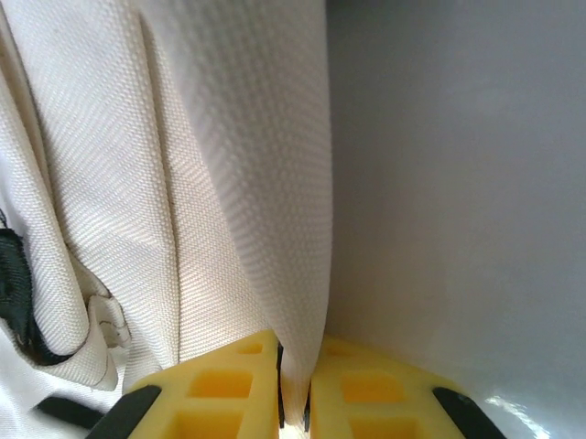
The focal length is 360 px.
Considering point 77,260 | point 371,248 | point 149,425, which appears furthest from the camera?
point 77,260

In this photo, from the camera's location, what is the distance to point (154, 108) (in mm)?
74

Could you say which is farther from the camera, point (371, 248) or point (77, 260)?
point (77, 260)

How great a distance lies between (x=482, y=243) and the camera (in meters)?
0.063

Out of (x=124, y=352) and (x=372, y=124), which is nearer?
(x=372, y=124)

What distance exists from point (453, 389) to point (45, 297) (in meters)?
0.104

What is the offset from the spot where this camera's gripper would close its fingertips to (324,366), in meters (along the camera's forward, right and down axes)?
(-0.022, 0.005, -0.004)

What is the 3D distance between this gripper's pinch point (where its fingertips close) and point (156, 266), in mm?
43

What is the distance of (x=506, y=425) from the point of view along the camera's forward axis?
76mm

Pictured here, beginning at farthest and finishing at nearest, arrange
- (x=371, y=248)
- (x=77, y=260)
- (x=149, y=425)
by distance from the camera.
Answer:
(x=77, y=260) > (x=371, y=248) > (x=149, y=425)

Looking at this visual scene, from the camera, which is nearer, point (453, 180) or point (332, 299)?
point (453, 180)

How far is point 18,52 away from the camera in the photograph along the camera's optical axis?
0.075m

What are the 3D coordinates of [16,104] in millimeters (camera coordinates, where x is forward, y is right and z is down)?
(80, -62, -26)

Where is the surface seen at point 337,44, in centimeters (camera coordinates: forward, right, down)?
(6.2, 0.8, -3.0)

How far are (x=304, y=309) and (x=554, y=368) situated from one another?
0.047 m

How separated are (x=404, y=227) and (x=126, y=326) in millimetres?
89

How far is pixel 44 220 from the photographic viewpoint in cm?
9.2

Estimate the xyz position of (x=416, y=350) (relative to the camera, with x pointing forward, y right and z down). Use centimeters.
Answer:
(8.1, 2.8, 3.0)

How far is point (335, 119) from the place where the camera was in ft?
0.221

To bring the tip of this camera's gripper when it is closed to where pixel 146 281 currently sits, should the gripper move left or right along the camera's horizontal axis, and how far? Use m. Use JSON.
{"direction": "left", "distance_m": 0.041}

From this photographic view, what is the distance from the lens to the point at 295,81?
0.178ft

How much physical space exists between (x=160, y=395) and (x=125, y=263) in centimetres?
4.5

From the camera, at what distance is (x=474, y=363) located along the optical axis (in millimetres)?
74

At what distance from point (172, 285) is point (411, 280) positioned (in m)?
0.061

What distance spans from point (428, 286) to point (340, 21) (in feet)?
0.172

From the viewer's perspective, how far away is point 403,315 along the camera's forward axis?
0.078 m
